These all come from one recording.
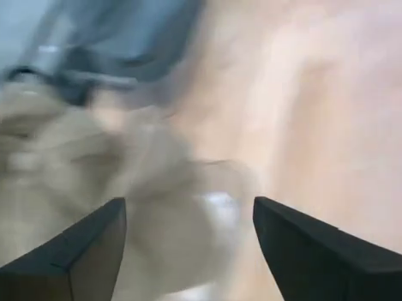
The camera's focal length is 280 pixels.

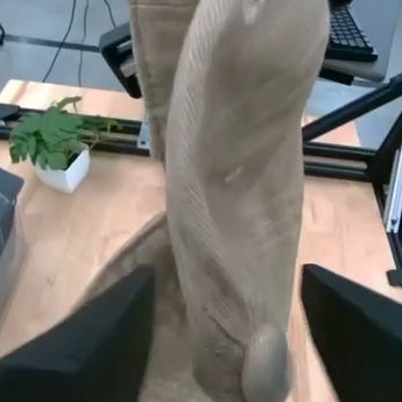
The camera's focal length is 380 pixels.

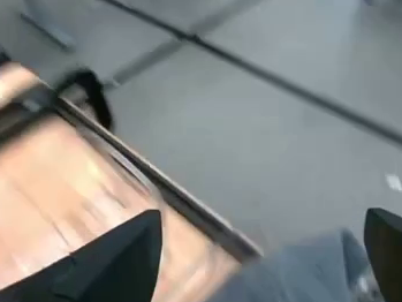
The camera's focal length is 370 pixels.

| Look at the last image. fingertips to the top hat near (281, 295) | 153 millimetres |
